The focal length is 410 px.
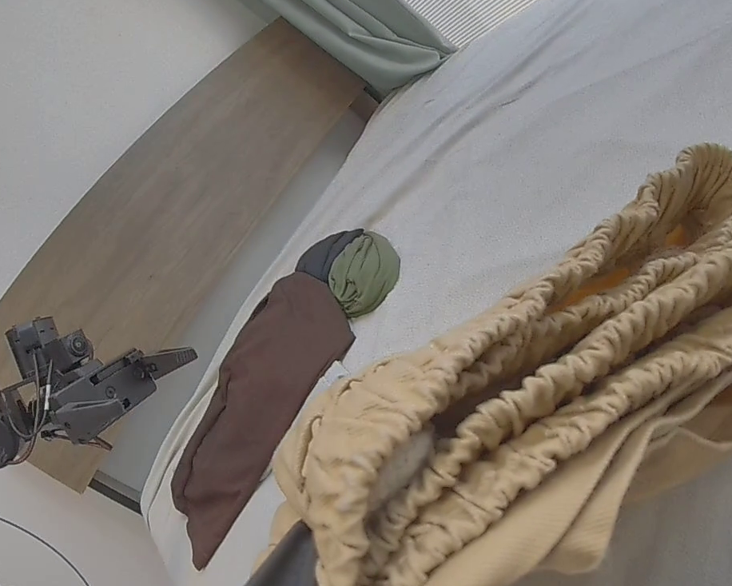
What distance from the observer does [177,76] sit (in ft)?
3.539

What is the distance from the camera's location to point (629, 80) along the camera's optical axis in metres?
0.397

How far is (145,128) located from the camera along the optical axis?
3.311ft

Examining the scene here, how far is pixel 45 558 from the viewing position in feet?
2.392

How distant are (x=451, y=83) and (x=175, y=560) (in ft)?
3.587

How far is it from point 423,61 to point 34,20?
116.8 cm

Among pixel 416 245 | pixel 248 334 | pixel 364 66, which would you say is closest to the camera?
pixel 416 245

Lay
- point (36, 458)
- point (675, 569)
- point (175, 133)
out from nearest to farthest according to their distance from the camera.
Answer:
1. point (675, 569)
2. point (36, 458)
3. point (175, 133)

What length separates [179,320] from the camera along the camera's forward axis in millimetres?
944

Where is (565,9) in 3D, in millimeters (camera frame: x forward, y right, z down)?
(704, 410, -584)

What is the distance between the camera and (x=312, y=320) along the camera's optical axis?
0.564 meters

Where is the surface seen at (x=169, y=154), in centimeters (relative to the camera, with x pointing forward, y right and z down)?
(99.7, -51.6, -36.4)

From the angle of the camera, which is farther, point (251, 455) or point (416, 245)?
point (416, 245)

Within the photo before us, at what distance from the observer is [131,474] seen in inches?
32.90

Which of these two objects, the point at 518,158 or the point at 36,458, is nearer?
the point at 518,158

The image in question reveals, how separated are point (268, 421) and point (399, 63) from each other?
1.149m

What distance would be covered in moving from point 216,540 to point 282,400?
7.73 inches

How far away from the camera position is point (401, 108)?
3.657 feet

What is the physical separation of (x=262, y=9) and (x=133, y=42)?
1.474 ft

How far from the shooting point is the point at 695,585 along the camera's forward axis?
129 millimetres

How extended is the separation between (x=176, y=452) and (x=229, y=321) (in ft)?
1.222

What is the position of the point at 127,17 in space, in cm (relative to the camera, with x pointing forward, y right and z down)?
(100.7, -71.8, -83.3)
